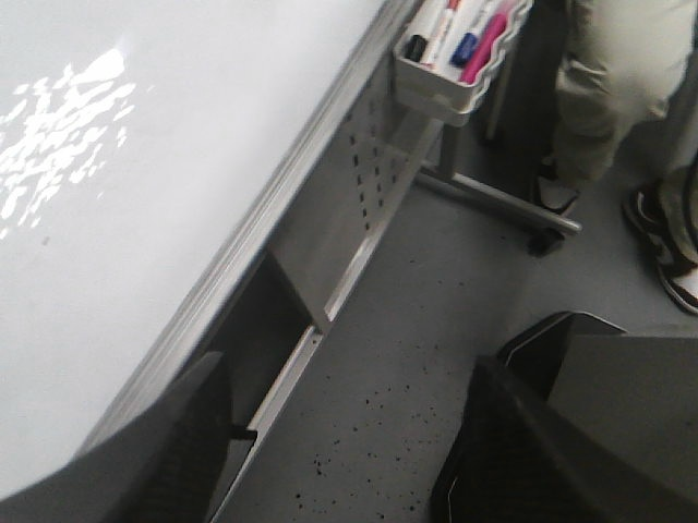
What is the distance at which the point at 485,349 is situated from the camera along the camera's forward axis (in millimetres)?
1096

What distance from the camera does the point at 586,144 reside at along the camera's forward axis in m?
0.917

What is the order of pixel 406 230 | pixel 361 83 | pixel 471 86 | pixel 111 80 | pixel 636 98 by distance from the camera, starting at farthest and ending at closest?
pixel 406 230 → pixel 636 98 → pixel 471 86 → pixel 361 83 → pixel 111 80

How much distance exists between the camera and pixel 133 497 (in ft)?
0.212

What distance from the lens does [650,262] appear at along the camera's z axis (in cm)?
114.2

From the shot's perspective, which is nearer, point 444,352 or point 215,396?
point 215,396

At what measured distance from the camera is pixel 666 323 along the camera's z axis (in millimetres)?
1089

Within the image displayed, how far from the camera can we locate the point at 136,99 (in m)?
0.257

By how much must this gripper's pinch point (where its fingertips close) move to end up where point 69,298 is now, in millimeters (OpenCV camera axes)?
(-127, -6, 131)

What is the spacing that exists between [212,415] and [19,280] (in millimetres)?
183

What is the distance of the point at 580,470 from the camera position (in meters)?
0.073

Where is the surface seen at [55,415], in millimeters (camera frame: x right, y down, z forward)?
(-135, 81, 249)

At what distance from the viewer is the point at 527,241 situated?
3.864 ft

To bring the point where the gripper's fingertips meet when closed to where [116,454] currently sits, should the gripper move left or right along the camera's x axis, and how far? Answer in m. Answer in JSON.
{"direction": "left", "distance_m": 0.032}

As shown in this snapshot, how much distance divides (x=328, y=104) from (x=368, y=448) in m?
0.867

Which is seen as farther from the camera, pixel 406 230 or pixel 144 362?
pixel 406 230

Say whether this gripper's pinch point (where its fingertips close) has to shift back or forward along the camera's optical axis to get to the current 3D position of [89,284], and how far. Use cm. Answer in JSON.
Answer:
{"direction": "forward", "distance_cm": 13.6}

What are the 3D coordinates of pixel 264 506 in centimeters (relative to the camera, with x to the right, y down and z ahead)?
(-15.9, 49.9, 101.5)

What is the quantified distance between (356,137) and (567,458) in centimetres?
46.3

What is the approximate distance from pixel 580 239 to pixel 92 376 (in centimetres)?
110.9

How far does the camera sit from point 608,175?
1.224 metres

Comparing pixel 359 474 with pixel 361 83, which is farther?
pixel 359 474

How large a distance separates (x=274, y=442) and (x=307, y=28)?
3.012ft

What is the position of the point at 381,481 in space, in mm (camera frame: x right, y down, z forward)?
(59, 453, 1017)

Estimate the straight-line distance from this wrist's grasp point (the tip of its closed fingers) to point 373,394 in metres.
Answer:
1.002

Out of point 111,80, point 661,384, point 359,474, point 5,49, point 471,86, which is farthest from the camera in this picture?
point 359,474

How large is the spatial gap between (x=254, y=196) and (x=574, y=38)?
0.681 meters
